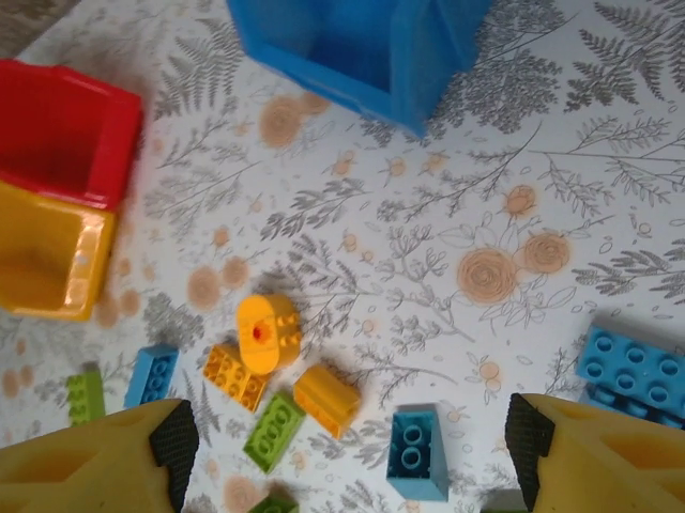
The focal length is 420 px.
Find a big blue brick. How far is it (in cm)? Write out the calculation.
Position in the image: (155, 362)
Endpoints: (133, 372), (169, 383)
Apparent span = sqrt((169 - 133)**2 + (383 - 372)**2) = 38 px
Physical span ~ 3.5 cm
Distance from the camera = focal length * physical span / apparent span = 420 * 3.5 / 38 = 38.7 cm
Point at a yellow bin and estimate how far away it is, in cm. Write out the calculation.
Position in the image: (56, 243)
Endpoints: (40, 315), (57, 201)
Apparent span = sqrt((57 - 40)**2 + (315 - 201)**2) = 115 px
Physical span ~ 11.6 cm
Distance from the camera = focal length * physical span / apparent span = 420 * 11.6 / 115 = 42.4 cm
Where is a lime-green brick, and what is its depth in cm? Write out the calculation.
Position in the image: (84, 387)
Endpoints: (67, 399), (102, 396)
Apparent span = sqrt((102 - 67)**2 + (399 - 396)**2) = 35 px
Physical span ~ 3.7 cm
Distance from the camera = focal length * physical span / apparent span = 420 * 3.7 / 35 = 44.4 cm
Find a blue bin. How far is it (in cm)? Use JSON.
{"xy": [381, 63], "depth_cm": 32.7}
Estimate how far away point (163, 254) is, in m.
0.428
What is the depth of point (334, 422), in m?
0.298
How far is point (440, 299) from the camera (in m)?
0.303
